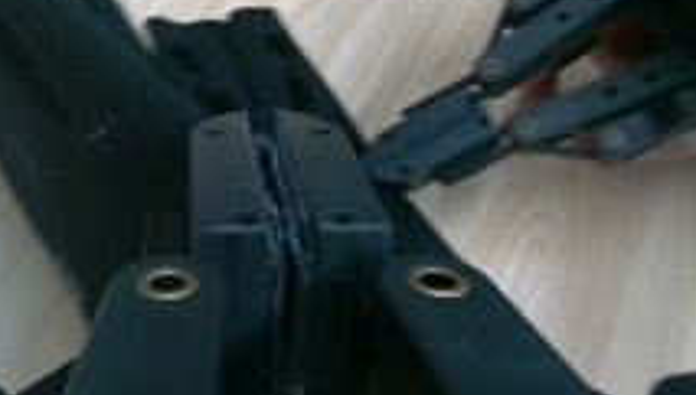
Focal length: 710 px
The distance from the camera to point (x=472, y=367) is 6.7 cm.
The camera is separated from point (x=348, y=377) by 9.0 cm.
Point (x=648, y=295) sits deeper in the scene than point (x=426, y=119), by 6.4 cm.
Depth comparison of point (x=125, y=99) and point (x=338, y=334): the farther is point (x=125, y=99).
